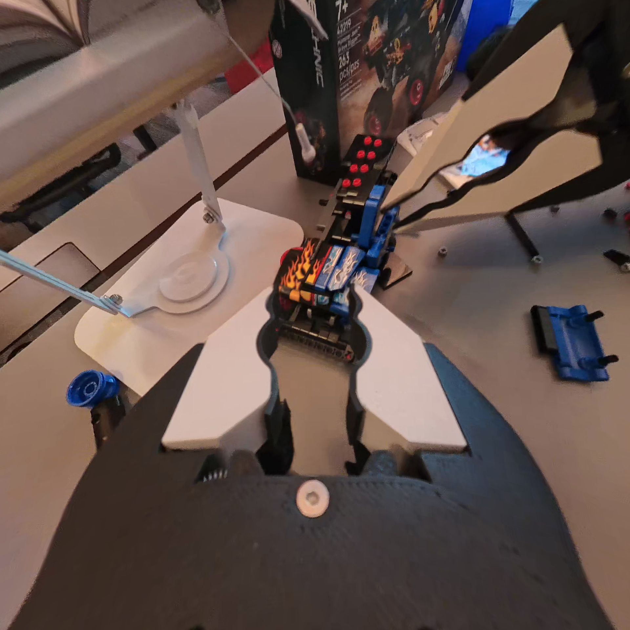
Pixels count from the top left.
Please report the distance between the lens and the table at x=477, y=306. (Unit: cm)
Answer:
About 22.3 cm.
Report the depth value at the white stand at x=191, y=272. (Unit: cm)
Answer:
Estimated at 27.5 cm.
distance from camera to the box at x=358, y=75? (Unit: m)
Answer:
I'd say 0.239 m.
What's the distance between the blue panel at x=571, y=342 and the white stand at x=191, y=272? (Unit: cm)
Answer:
~33.3 cm
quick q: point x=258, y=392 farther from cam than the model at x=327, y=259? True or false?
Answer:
false
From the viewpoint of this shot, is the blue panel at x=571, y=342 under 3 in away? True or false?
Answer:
false
